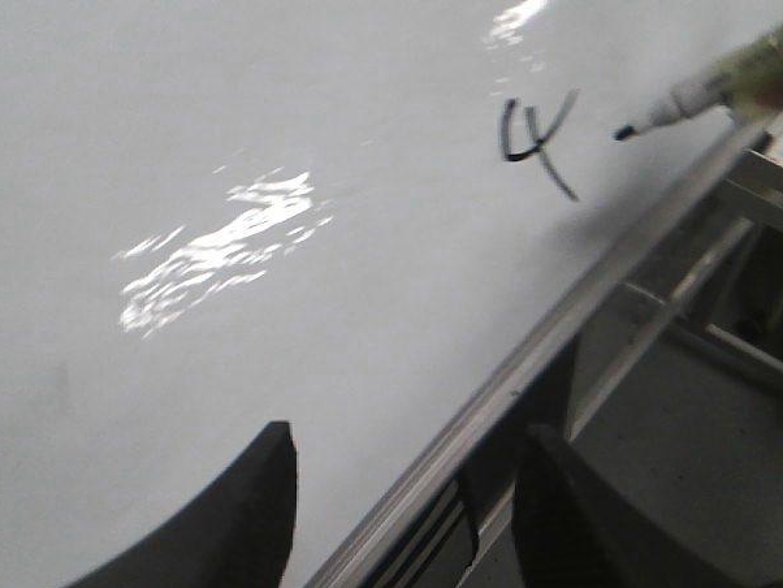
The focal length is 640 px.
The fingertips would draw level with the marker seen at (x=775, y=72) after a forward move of fourteen centimetres.
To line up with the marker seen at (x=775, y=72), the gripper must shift right.
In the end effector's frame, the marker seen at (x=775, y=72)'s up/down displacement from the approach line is six centimetres up.
